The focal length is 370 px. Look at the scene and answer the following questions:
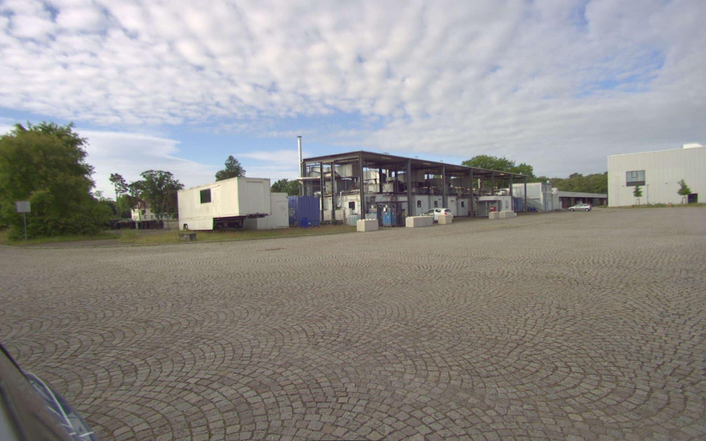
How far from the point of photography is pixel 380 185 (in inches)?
1682

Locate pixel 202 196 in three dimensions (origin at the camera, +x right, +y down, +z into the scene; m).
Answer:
(-11.42, -1.76, 28.84)

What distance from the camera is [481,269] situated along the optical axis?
28.1 feet

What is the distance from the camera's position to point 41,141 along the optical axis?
2827 cm

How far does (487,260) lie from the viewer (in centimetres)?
970

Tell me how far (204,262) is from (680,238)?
1545 cm

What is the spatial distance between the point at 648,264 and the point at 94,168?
153 feet

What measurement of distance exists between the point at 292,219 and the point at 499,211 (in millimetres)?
31339

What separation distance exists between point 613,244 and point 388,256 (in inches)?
281

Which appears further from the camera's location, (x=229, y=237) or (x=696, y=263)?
(x=229, y=237)

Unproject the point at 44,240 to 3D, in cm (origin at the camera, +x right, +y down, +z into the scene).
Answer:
(-2182, 149, 2644)

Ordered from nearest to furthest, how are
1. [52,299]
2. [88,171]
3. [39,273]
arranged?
[52,299]
[39,273]
[88,171]

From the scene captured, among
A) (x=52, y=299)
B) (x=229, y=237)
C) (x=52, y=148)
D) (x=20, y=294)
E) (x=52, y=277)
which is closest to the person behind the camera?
(x=52, y=299)

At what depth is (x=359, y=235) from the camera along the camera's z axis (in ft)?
76.4

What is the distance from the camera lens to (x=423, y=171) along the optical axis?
1796 inches

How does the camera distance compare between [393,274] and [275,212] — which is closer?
[393,274]

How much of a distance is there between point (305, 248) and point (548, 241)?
9.19 metres

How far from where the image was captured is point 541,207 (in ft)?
241

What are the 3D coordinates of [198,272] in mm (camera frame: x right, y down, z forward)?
(-4012, 1377, 9852)

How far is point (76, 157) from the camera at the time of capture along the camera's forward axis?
30846 mm

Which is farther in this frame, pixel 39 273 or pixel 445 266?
pixel 39 273

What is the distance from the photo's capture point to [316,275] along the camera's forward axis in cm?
880

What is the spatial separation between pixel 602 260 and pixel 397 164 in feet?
107
